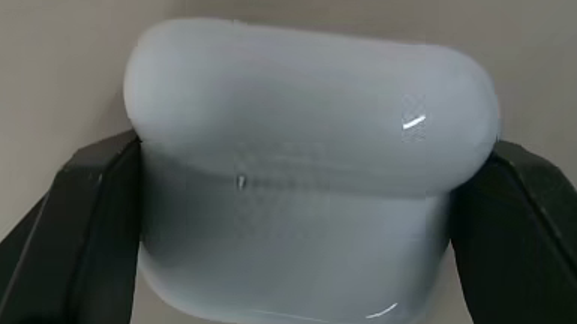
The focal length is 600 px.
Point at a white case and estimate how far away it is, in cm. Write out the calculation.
Pixel: (310, 195)
Edge pixels: (144, 163), (449, 200)
Apparent span = sqrt((449 - 144)^2 + (200 - 163)^2) = 307 px
True span: about 4.5 cm
Distance = focal length * true span / apparent span = 600 * 4.5 / 307 = 8.8 cm
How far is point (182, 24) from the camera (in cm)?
8.3
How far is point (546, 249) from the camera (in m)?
0.067
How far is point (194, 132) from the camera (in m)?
0.082
